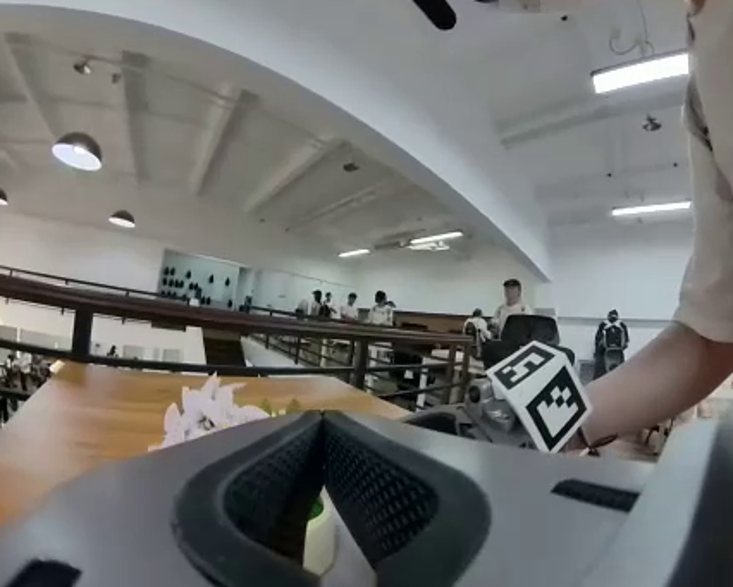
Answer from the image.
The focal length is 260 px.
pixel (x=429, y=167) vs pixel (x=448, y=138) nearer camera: Pixel (x=429, y=167).
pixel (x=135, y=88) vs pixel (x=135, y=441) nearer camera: Pixel (x=135, y=441).
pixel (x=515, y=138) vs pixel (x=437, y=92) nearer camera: Pixel (x=437, y=92).
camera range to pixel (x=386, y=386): 3.2 m.
